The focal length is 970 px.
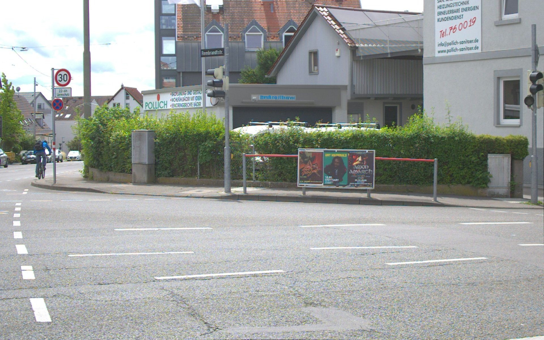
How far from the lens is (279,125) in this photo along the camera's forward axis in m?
29.7

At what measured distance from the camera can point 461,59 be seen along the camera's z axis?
31990mm

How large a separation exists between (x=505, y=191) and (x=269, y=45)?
125 feet

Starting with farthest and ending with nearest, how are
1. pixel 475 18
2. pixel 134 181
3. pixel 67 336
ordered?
pixel 475 18, pixel 134 181, pixel 67 336

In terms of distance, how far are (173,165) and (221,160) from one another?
74.1 inches

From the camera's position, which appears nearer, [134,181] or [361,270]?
[361,270]

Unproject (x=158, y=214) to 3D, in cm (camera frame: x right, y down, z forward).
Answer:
(-209, 89, 1821)

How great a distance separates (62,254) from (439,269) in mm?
4353

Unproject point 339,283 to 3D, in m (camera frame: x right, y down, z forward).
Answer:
(0.70, 1.17, 9.77)

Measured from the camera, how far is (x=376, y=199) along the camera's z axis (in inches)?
893

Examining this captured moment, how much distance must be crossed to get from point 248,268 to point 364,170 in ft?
42.0

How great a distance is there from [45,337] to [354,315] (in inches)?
104

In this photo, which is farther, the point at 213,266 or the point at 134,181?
the point at 134,181

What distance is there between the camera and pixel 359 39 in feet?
121

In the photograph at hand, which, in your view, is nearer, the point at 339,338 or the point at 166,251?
the point at 339,338

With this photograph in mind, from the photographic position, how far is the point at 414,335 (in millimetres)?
7713

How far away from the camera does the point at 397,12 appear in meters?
40.3

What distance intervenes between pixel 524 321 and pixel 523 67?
2238 cm

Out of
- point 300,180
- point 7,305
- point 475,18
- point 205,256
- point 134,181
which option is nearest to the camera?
point 7,305

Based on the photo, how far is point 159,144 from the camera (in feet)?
92.9

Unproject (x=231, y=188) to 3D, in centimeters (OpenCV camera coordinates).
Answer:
(-102, 57, 2561)

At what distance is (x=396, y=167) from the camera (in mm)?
24519

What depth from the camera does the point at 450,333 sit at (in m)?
7.75
